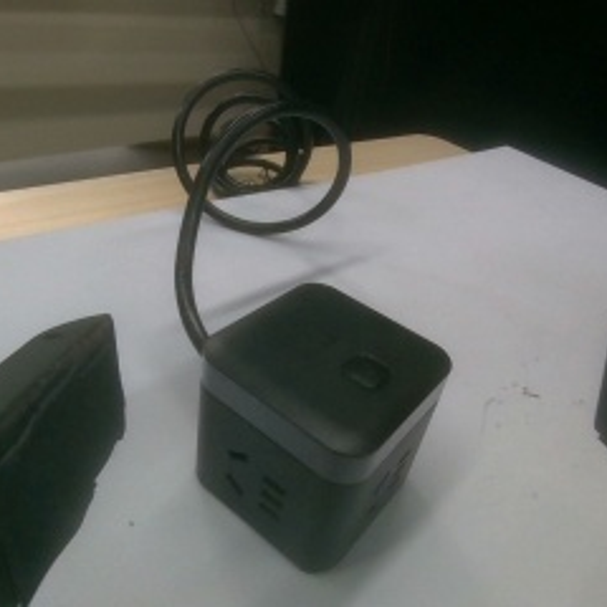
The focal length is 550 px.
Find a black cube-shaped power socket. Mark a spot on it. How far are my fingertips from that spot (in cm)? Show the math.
Where the fingertips would meet: pixel (353, 340), depth: about 11.4 cm
Black cube-shaped power socket: pixel (319, 413), depth: about 14.3 cm
Forward = object depth - fingertip depth = 14.3 - 11.4 = 2.9 cm
Right of the fingertips: about -0.6 cm
Down from the fingertips: about 2.1 cm
Straight-line distance = sqrt(forward^2 + right^2 + down^2) = sqrt(2.9^2 + (-0.6)^2 + 2.1^2) = 3.6 cm
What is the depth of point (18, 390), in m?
0.066
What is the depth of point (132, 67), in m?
1.391
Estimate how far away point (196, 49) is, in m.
1.467
